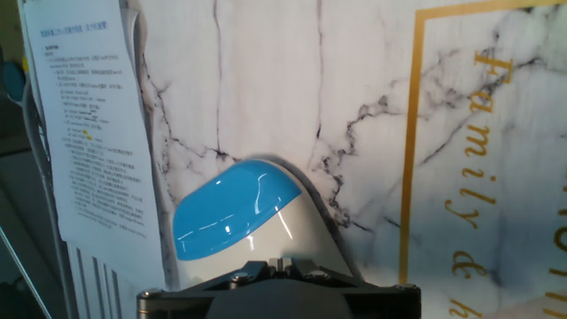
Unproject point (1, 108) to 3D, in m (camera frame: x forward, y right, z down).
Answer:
(1.374, -0.977, -0.161)

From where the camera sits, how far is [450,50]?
205 mm

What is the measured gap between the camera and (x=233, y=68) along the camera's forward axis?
293 millimetres

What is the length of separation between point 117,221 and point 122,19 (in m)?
0.22

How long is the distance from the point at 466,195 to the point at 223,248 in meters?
0.17

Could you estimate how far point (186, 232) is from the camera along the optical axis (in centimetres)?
33.0

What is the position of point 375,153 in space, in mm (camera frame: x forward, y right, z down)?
(244, 54, -1)

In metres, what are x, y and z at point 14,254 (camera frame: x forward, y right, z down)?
(0.825, -0.559, 0.204)

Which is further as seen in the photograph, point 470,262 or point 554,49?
point 470,262

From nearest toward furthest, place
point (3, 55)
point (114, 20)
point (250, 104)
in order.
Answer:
point (250, 104) < point (114, 20) < point (3, 55)

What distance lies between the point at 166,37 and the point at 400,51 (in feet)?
0.64

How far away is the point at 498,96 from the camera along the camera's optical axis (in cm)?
19.8

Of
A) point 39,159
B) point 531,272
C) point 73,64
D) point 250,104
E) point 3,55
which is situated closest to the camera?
point 531,272

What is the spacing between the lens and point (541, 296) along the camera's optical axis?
8.22 inches

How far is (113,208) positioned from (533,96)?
40.4 cm

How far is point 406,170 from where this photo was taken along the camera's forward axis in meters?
0.23

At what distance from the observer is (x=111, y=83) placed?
381 millimetres

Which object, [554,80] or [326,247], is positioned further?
[326,247]

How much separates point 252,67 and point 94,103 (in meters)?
0.21

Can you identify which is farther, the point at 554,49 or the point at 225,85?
the point at 225,85

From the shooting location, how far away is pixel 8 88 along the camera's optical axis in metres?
1.43

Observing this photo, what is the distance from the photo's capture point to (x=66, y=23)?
0.41 meters

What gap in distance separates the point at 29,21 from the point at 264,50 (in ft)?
1.10
